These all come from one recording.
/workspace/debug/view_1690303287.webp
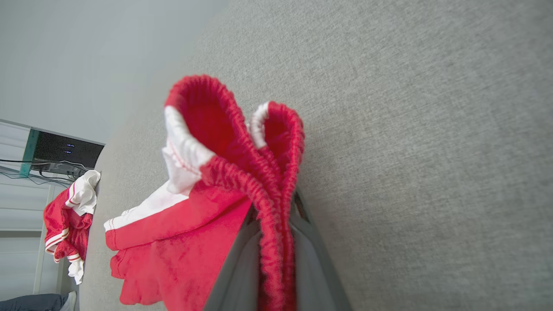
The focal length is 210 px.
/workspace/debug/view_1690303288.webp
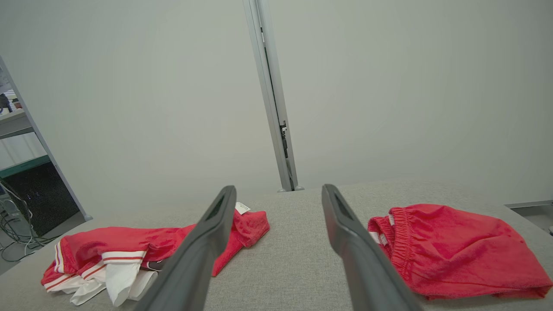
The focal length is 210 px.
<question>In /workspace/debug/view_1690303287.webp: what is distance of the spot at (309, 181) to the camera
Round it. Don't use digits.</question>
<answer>thirteen centimetres</answer>
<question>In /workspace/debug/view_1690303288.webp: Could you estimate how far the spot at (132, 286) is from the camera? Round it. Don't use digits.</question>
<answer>thirty centimetres</answer>
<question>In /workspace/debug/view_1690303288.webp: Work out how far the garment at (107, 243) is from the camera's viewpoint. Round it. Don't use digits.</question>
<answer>thirty-one centimetres</answer>
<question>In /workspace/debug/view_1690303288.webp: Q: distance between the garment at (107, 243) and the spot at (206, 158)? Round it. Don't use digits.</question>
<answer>fifty centimetres</answer>
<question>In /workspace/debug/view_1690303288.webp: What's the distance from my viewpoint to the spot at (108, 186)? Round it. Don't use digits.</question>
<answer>eighty-seven centimetres</answer>
